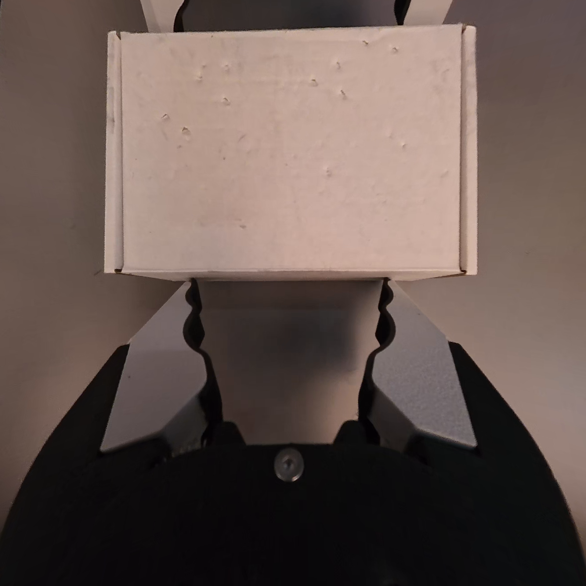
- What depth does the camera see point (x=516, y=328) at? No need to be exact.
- The camera sees point (x=516, y=328) at a depth of 15cm.
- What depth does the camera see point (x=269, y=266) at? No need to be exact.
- The camera sees point (x=269, y=266) at a depth of 10cm.
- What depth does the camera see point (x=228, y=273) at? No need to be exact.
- The camera sees point (x=228, y=273) at a depth of 11cm.
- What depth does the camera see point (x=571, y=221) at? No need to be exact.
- The camera sees point (x=571, y=221) at a depth of 16cm.
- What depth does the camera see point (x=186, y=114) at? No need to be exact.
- The camera sees point (x=186, y=114) at a depth of 11cm.
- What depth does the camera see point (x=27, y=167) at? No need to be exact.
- The camera sees point (x=27, y=167) at a depth of 16cm.
